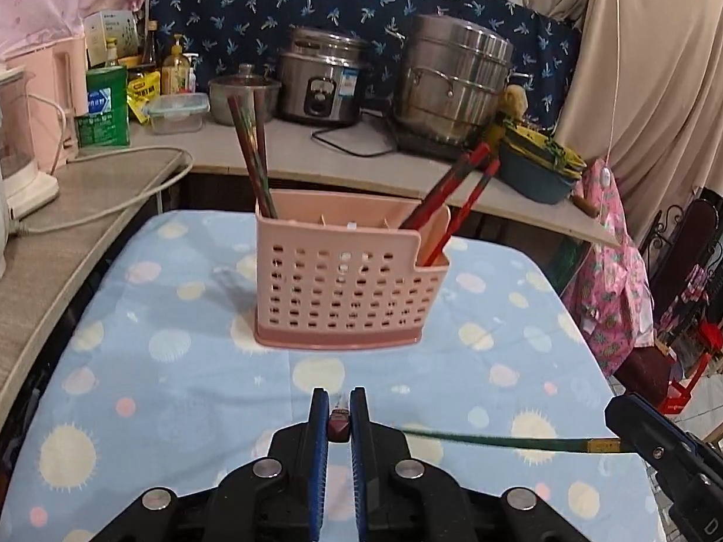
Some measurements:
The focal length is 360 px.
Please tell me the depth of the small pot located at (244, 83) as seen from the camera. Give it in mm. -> Roughly 740 mm.
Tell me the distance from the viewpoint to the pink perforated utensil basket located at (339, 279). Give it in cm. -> The depth is 32.6 cm.
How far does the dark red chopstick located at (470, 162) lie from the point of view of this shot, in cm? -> 26.2 cm from the camera.
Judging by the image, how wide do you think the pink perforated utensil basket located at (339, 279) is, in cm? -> It's about 17.8 cm across.
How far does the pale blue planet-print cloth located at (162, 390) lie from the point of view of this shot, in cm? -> Around 30.6 cm.
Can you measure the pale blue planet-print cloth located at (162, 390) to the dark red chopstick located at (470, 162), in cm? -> Around 33.8 cm, point to point.
